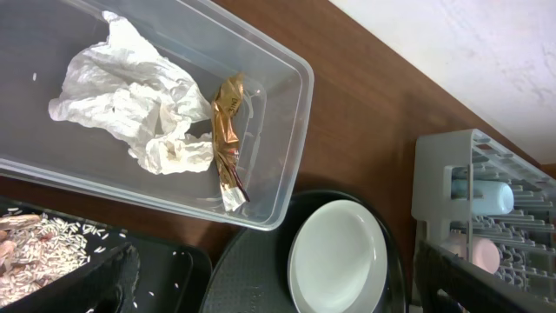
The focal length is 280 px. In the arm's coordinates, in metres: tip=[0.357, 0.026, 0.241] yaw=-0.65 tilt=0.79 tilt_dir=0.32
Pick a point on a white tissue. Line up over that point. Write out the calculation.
White tissue: at (128, 90)
Where the gripper would land: (162, 220)
Error right in the picture ≈ -0.047 m
Error up in the picture ≈ 0.121 m
Picture right, in the arm's axes = (cos(yaw), sin(yaw)) = (cos(-0.65), sin(-0.65)) = (0.796, -0.605)
Picture up, in the arm's axes = (-sin(yaw), cos(yaw)) = (0.605, 0.796)
Move = error right * picture right + error up * picture up = -0.047 * (0.796, -0.605) + 0.121 * (0.605, 0.796) = (0.036, 0.125) m
Goal = tip + move = (0.357, 0.026) + (0.036, 0.125) = (0.393, 0.151) m
Length of the move = sqrt(0.036^2 + 0.125^2) = 0.130 m
Lined up before the move (within 0.02 m)? 0.130 >= 0.02, so no
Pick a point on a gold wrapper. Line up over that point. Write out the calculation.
Gold wrapper: at (227, 103)
Where the gripper would land: (162, 220)
Error right in the picture ≈ 0.055 m
Error up in the picture ≈ 0.134 m
Picture right, in the arm's axes = (cos(yaw), sin(yaw)) = (cos(-0.65), sin(-0.65)) = (0.796, -0.605)
Picture up, in the arm's axes = (-sin(yaw), cos(yaw)) = (0.605, 0.796)
Move = error right * picture right + error up * picture up = 0.055 * (0.796, -0.605) + 0.134 * (0.605, 0.796) = (0.125, 0.073) m
Goal = tip + move = (0.357, 0.026) + (0.125, 0.073) = (0.482, 0.099) m
Length of the move = sqrt(0.125^2 + 0.073^2) = 0.145 m
Lined up before the move (within 0.02 m)? 0.145 >= 0.02, so no
